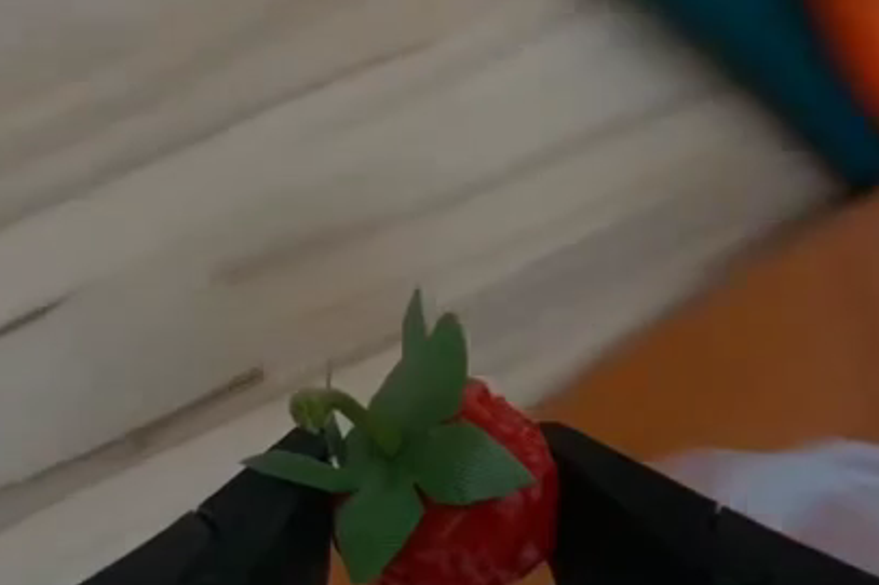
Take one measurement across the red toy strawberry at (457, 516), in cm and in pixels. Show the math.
Real span ≈ 2.9 cm
Opposite edges: (365, 406), (512, 582)
Span in the image = √((512 − 365)² + (582 − 406)²) = 229 px
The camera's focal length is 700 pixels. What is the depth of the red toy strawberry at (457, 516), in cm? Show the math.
Distance = focal length × real span ÷ span in the image = 700 × 2.9 ÷ 229 = 8.9 cm
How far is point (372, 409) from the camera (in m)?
0.092
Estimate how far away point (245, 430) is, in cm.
19.7
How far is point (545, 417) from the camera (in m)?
0.209
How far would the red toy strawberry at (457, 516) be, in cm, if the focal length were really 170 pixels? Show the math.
Distance = focal length × real span ÷ span in the image = 170 × 2.9 ÷ 229 = 2.2 cm
